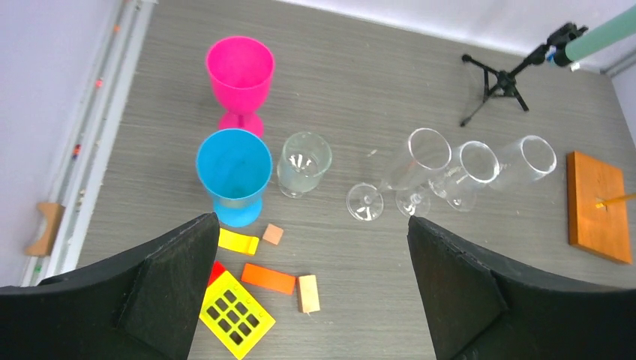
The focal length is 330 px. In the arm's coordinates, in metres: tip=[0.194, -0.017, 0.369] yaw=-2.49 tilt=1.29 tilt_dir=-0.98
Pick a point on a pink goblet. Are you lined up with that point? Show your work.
Pink goblet: pixel (239, 60)
Spot straight below the gripper: (262, 288)
Offset right in the image ~ -0.059 m
Offset up in the image ~ 0.288 m
Image right, in the arm's axes = (cos(yaw), sin(yaw)) = (cos(-2.49), sin(-2.49)) = (-0.795, -0.606)
Image up, in the arm's axes = (-sin(yaw), cos(yaw)) = (0.606, -0.795)
Move = offset right * image right + offset up * image up = -0.059 * (-0.795, -0.606) + 0.288 * (0.606, -0.795) = (0.221, -0.193) m
Target = tip + move = (0.194, -0.017) + (0.221, -0.193) = (0.415, -0.210) m
Length of the move = sqrt(0.221**2 + (-0.193)**2) = 0.293 m
Lined up (within 0.02 m)? 0.293 >= 0.02, so no
